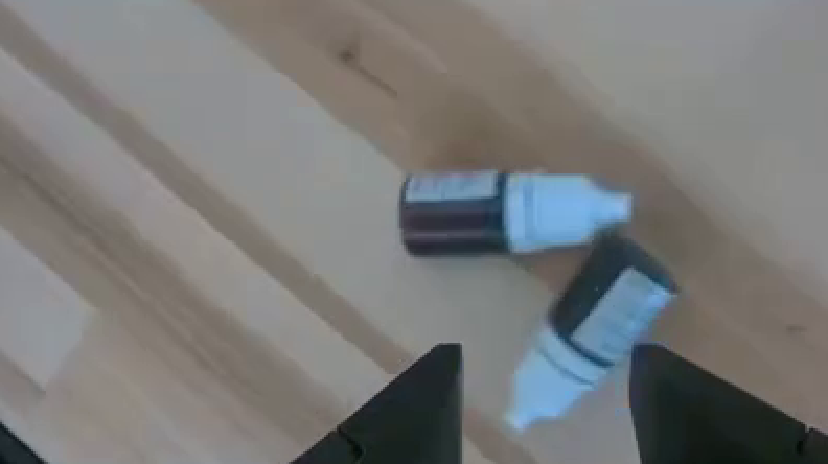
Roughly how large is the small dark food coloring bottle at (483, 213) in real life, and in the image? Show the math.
Actual span: about 5.0 cm
Edge pixels: (400, 213), (630, 213)
Span in the image = 630 - 400 = 230 px
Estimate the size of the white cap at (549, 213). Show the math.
Actual span: about 2.8 cm
Edge pixels: (504, 213), (630, 213)
Span in the image = 630 - 504 = 126 px
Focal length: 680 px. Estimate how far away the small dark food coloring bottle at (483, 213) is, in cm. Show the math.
Depth = focal length * actual span / span in the image = 680 * 5.0 / 230 = 14.8 cm
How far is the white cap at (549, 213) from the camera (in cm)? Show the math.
Depth = focal length * actual span / span in the image = 680 * 2.8 / 126 = 15.1 cm
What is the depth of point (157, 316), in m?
0.187
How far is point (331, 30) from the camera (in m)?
0.162
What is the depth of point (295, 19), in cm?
16.4
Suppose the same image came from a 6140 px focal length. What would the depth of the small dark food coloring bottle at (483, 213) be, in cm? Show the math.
Depth = focal length * actual span / span in the image = 6140 * 5.0 / 230 = 133.5 cm
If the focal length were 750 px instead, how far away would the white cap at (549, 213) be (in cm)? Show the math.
Depth = focal length * actual span / span in the image = 750 * 2.8 / 126 = 16.7 cm
